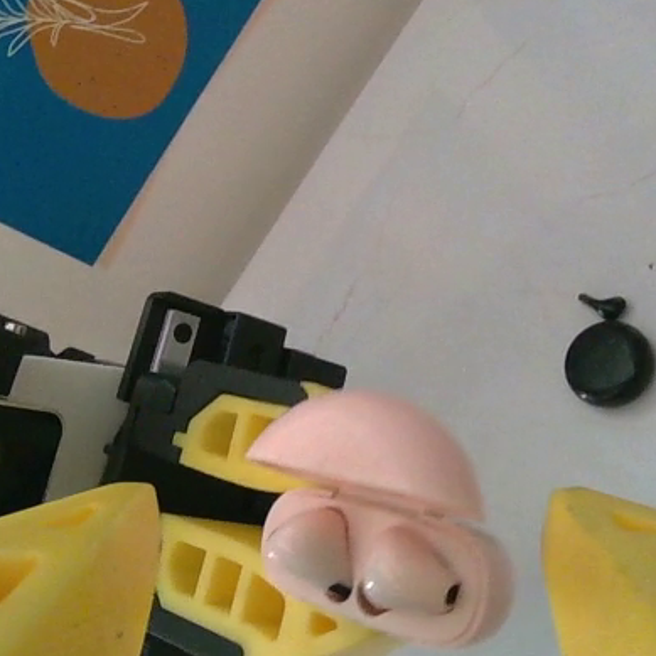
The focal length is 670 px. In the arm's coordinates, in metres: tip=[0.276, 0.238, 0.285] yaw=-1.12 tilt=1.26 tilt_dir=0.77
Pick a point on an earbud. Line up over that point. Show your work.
Earbud: pixel (407, 577)
Where the gripper would land: (469, 556)
Offset right in the image ~ -0.008 m
Offset up in the image ~ -0.003 m
Image right, in the arm's axes = (cos(yaw), sin(yaw)) = (cos(-1.12), sin(-1.12)) = (0.436, -0.900)
Image up, in the arm's axes = (-sin(yaw), cos(yaw)) = (0.900, 0.436)
Move = offset right * image right + offset up * image up = -0.008 * (0.436, -0.900) + (-0.003) * (0.900, 0.436) = (-0.006, 0.006) m
Target = tip + move = (0.276, 0.238) + (-0.006, 0.006) = (0.270, 0.244) m
Distance to move = sqrt((-0.006)**2 + 0.006**2) = 0.008 m
Lined up before moving (within 0.02 m)? 0.008 < 0.02, so yes
